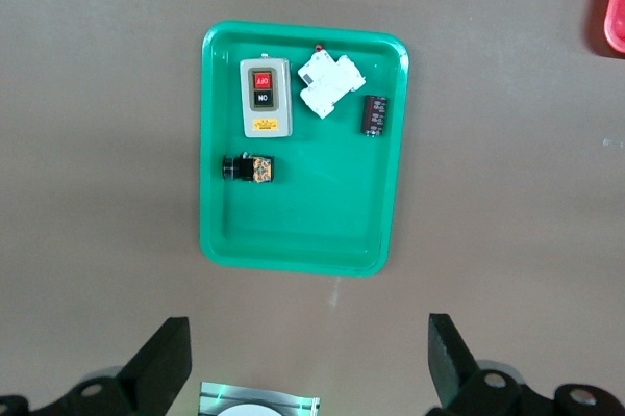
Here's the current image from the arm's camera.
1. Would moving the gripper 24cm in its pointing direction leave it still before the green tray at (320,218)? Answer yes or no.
yes
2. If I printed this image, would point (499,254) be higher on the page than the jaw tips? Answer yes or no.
yes
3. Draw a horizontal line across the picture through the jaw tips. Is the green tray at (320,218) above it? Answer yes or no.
yes
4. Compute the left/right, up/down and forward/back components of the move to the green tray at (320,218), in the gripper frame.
left: 1.4cm; down: 4.4cm; forward: 41.7cm
